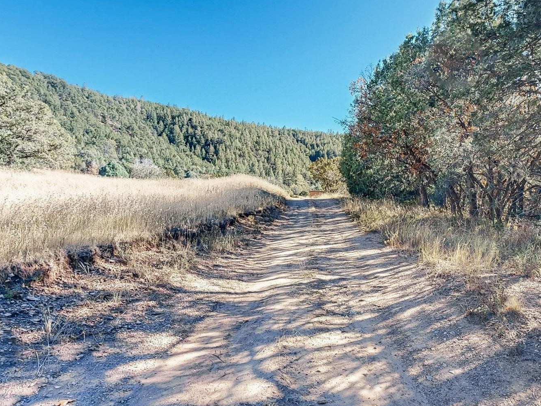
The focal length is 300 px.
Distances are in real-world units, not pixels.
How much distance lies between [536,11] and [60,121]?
85.8m

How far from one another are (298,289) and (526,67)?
15.8ft

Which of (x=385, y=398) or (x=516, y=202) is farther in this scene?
(x=516, y=202)

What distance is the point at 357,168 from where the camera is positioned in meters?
20.0

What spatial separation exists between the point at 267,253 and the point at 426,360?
5089 mm

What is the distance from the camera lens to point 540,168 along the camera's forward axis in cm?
988

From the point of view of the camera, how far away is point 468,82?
579 cm

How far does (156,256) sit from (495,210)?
1121 cm

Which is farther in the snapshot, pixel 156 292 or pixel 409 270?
pixel 409 270

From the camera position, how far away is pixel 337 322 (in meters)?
3.83

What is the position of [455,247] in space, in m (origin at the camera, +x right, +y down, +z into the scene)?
(3.80, 0.94, 6.30)

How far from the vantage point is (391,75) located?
36.0 ft

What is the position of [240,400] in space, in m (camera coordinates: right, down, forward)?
(-0.25, 1.62, 2.39)

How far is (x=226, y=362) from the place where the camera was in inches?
116

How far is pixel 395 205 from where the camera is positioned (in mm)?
14933

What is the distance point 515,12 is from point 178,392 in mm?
6872

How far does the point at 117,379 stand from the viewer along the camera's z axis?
2571 mm

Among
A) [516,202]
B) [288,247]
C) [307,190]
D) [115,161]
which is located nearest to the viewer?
[288,247]

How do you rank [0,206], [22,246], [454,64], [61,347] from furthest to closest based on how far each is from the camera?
[454,64] > [0,206] > [22,246] > [61,347]

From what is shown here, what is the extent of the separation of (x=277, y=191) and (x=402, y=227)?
67.9 ft

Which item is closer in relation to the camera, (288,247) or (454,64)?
(454,64)

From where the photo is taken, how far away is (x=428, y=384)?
2663 millimetres

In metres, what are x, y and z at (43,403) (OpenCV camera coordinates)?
(-1.73, 1.53, 2.17)
